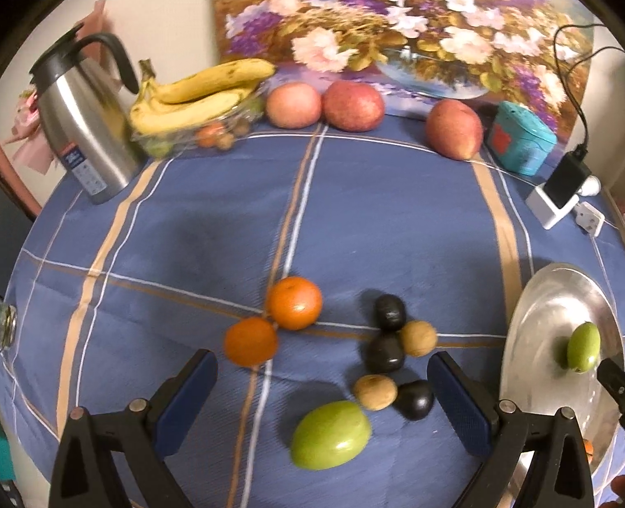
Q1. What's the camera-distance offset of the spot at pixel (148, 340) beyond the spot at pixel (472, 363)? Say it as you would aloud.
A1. Two centimetres.

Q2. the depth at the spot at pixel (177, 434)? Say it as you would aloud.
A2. Six centimetres.

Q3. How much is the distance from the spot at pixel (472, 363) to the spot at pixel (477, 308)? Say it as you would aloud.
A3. Five centimetres.

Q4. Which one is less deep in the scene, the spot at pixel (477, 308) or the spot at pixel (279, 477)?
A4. The spot at pixel (279, 477).

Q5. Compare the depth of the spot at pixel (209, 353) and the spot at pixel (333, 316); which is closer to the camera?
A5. The spot at pixel (209, 353).

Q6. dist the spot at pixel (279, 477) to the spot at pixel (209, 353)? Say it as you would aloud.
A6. Eleven centimetres.

